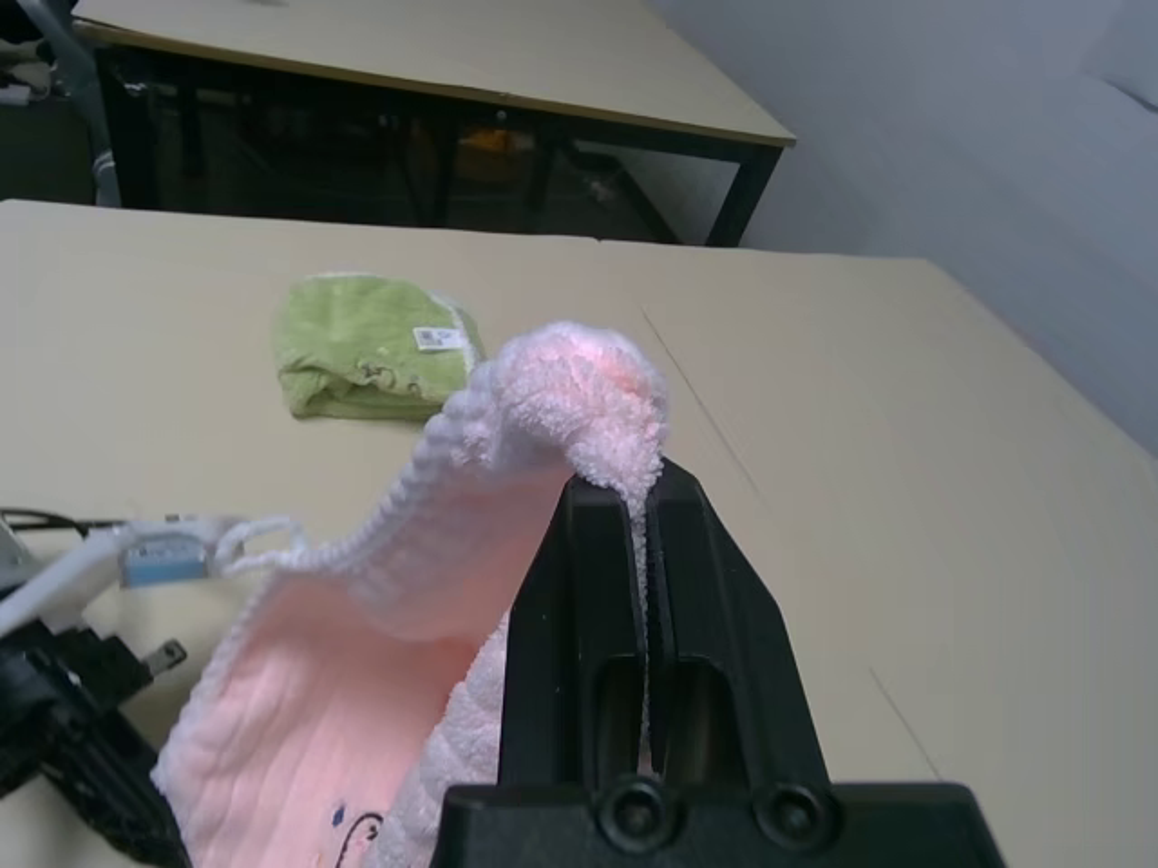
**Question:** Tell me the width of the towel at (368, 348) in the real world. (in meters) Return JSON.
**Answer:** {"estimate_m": 0.148}

